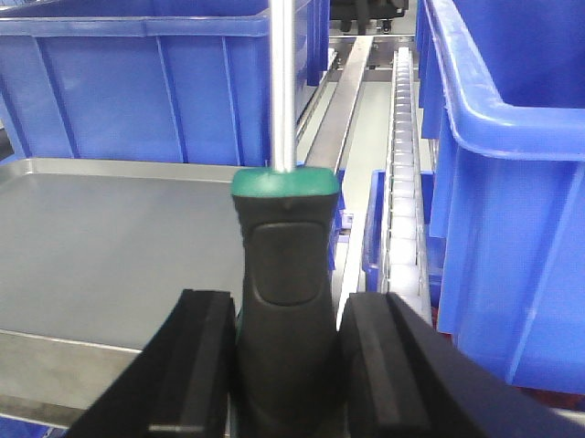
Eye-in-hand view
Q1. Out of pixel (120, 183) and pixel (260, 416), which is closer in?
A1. Pixel (260, 416)

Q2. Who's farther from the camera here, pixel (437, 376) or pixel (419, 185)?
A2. Pixel (419, 185)

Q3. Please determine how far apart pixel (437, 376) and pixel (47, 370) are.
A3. 0.301 metres

